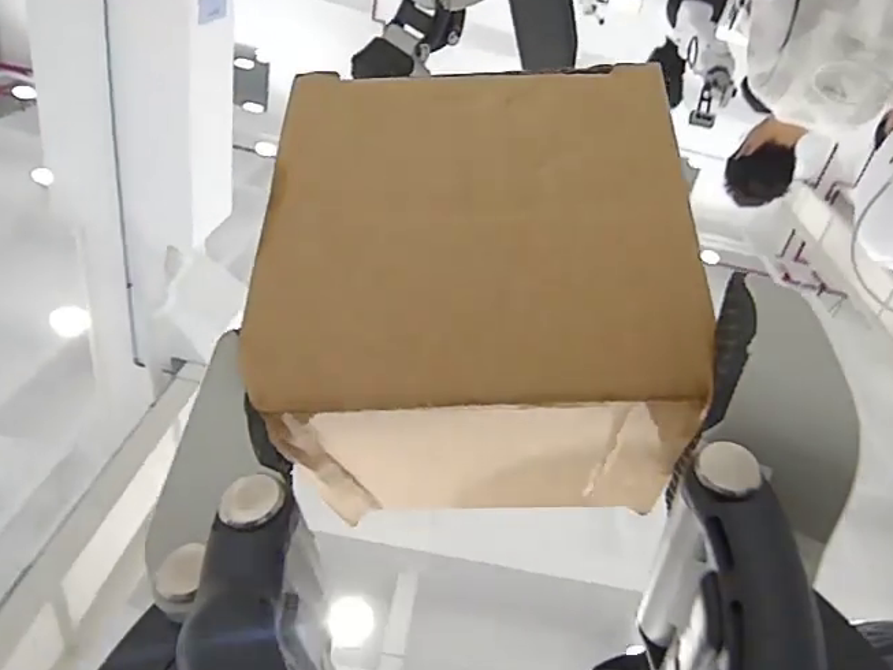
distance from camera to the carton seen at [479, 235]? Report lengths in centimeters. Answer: 11.0 cm.
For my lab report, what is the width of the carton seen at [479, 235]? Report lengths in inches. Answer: 2.9 in.
